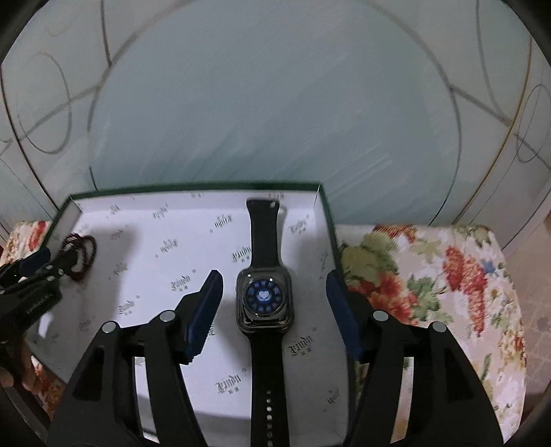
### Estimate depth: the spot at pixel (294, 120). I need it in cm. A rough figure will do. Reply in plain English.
The spot at pixel (294, 120) is at a depth of 16 cm.

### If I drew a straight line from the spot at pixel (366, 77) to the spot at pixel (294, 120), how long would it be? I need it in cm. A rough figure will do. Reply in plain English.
The spot at pixel (366, 77) and the spot at pixel (294, 120) are 7 cm apart.

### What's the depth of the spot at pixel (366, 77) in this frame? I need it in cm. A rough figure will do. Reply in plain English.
Looking through the camera, the spot at pixel (366, 77) is about 13 cm away.

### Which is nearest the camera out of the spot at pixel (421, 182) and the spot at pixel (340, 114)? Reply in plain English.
When the spot at pixel (421, 182) and the spot at pixel (340, 114) are compared by distance to the camera, the closer is the spot at pixel (340, 114).

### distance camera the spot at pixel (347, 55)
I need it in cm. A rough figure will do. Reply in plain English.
Judging by eye, the spot at pixel (347, 55) is 11 cm from the camera.

